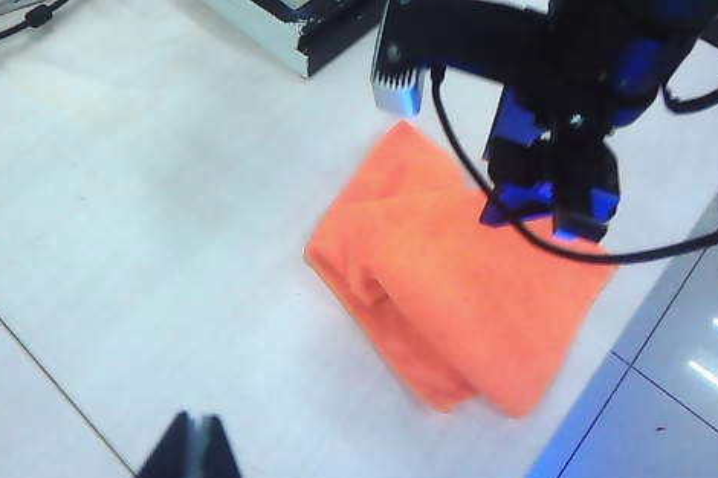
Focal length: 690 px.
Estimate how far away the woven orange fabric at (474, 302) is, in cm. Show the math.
True size ≈ 19.5 cm
Edge pixels: (333, 205), (560, 362)
Size in pixels = √((560 − 333)² + (362 − 205)²) = 276 px
Depth = focal length × true size / size in pixels = 690 × 19.5 / 276 = 48.8 cm
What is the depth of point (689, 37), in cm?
28.2
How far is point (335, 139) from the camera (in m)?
0.593
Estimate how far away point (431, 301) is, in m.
0.506
